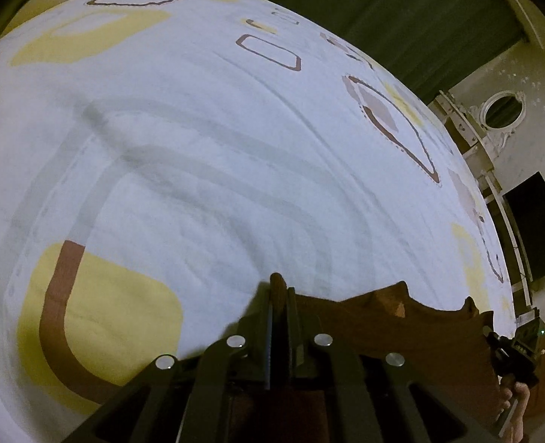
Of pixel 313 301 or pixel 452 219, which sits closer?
pixel 313 301

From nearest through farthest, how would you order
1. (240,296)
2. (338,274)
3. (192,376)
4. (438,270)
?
(192,376)
(240,296)
(338,274)
(438,270)

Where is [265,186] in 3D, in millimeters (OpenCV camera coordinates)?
(-4, -21, 138)

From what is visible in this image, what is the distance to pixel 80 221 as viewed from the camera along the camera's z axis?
8.0 cm

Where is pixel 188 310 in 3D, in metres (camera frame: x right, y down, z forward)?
(-0.035, 0.036, 0.086)

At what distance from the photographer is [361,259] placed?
0.15 m

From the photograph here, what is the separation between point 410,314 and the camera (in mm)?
144

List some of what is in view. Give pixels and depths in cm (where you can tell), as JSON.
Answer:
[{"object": "dark green curtain", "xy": [409, 31]}, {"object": "small brown garment", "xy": [401, 324], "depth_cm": 13.6}, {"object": "patterned bedsheet", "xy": [202, 154], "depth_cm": 13.0}, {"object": "oval ornament", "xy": [503, 109]}]

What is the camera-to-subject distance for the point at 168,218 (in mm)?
102

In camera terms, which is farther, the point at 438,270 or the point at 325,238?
the point at 438,270

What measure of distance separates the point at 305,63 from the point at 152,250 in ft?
1.19

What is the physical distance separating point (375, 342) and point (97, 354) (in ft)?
0.49

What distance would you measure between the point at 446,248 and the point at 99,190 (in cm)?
34.9

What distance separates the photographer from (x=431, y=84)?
1861mm

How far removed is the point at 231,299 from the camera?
9.7 centimetres

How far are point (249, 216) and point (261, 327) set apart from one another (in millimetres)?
59

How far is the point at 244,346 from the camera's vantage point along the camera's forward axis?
71mm

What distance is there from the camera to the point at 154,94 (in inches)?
5.37
